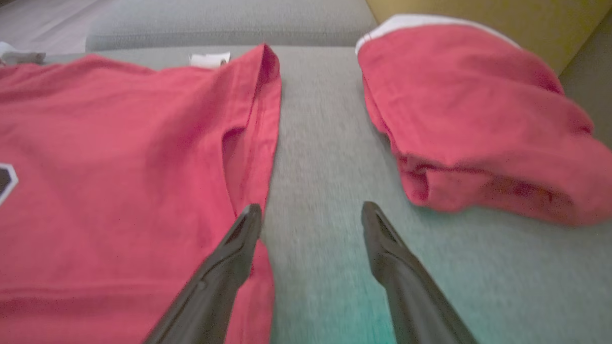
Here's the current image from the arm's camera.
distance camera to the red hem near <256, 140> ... 16.5 cm
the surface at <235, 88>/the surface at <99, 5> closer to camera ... the surface at <235, 88>
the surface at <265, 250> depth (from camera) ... 11.5 cm
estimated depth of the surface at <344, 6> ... 47.2 cm
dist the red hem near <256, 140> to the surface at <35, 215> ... 12.3 cm
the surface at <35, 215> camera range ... 12.2 cm
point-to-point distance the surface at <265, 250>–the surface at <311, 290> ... 2.8 cm
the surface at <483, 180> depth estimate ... 12.5 cm
